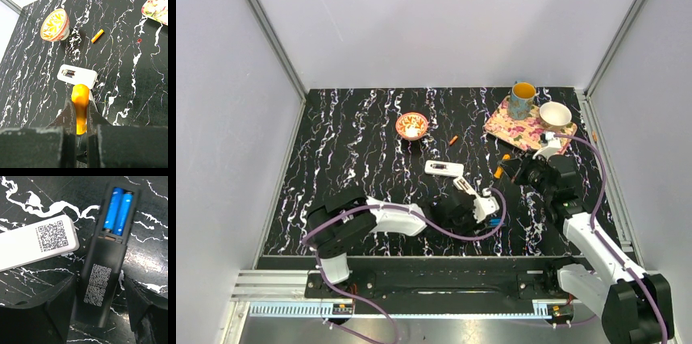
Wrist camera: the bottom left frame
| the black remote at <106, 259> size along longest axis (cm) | 15.5 |
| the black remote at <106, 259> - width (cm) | 3.7 |
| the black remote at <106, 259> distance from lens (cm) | 13.9 |
